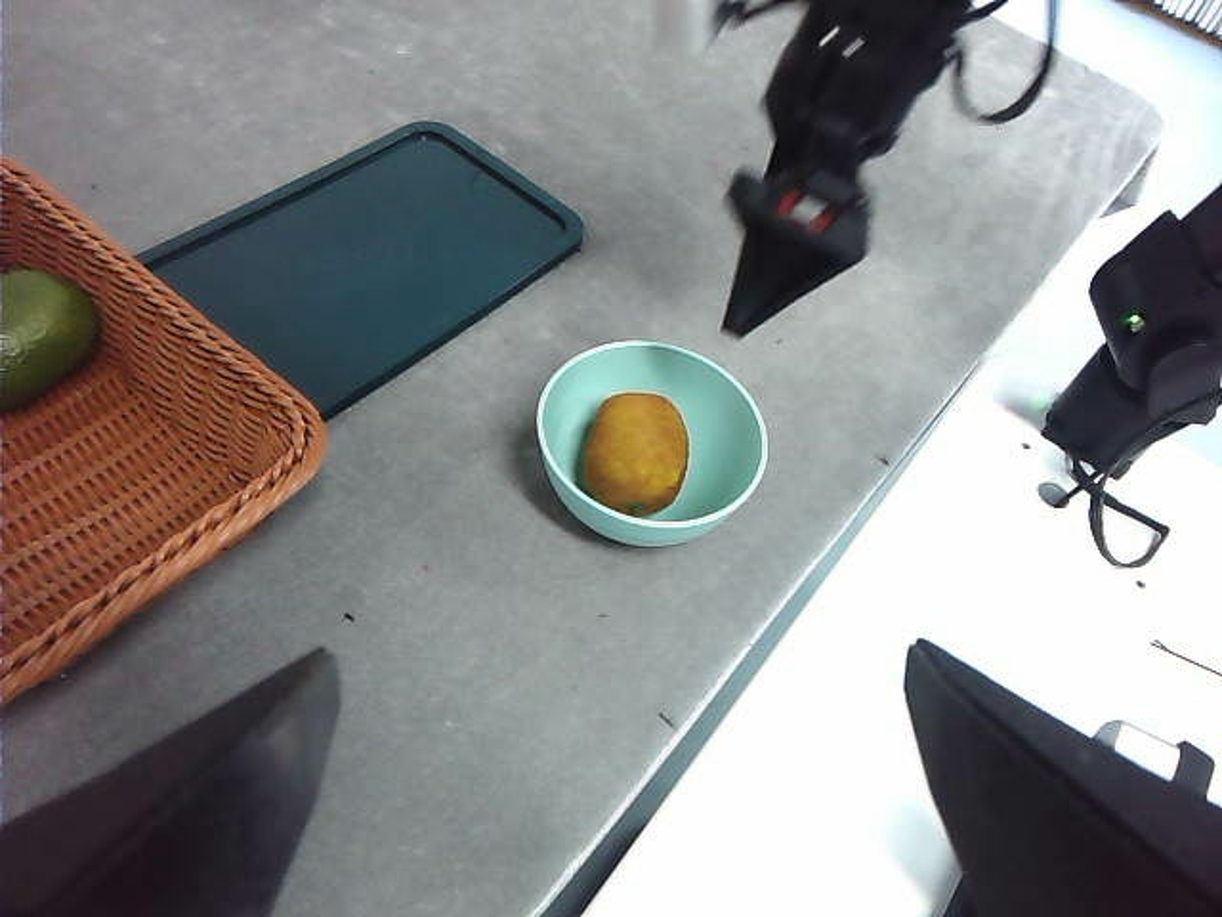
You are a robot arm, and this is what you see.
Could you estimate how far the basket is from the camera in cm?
about 43.5cm
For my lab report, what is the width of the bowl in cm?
about 11.9cm
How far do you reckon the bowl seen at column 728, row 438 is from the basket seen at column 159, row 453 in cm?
about 29.2cm
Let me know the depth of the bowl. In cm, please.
about 47.6cm
